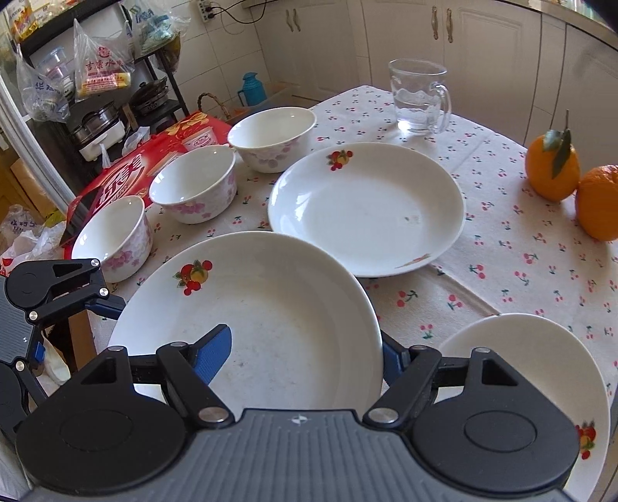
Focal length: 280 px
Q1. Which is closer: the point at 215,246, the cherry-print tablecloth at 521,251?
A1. point at 215,246

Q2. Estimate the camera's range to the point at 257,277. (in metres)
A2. 0.167

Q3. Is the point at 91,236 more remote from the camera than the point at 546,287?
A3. Yes

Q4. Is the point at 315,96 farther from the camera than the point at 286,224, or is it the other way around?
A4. point at 315,96

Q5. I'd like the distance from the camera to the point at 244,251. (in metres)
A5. 0.167

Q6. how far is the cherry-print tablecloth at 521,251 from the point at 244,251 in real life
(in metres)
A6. 0.251

